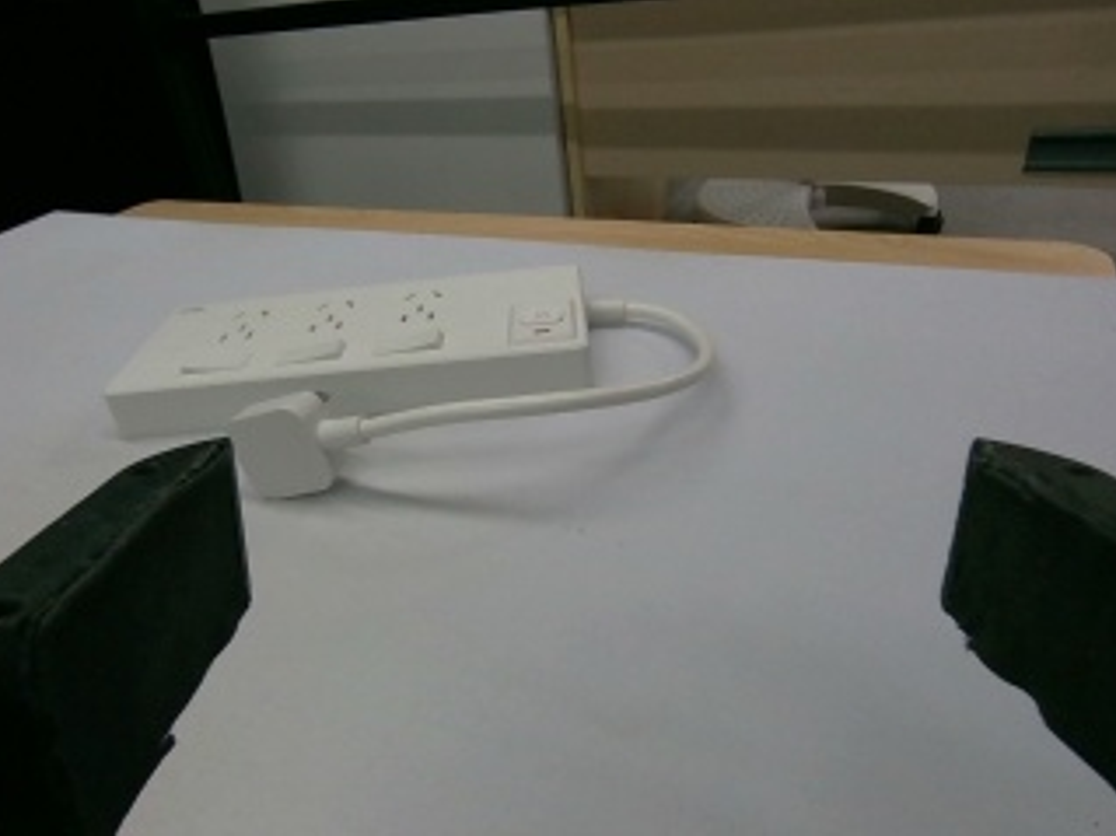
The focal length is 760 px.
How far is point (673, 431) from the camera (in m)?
0.294
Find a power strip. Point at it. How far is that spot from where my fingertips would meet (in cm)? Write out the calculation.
Where the fingertips would meet: at (583, 460), depth ≈ 11.2 cm
Power strip: at (393, 348), depth ≈ 32.8 cm
Ahead = object depth - fingertip depth = 32.8 - 11.2 = 21.6 cm
Right of the fingertips ≈ -6.5 cm
Down from the fingertips ≈ -3.6 cm
Straight-line distance = √(ahead² + right² + down²) = √(21.6² + (-6.5)² + (-3.6)²) = 22.8 cm
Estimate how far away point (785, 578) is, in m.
0.226
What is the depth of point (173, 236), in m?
0.591
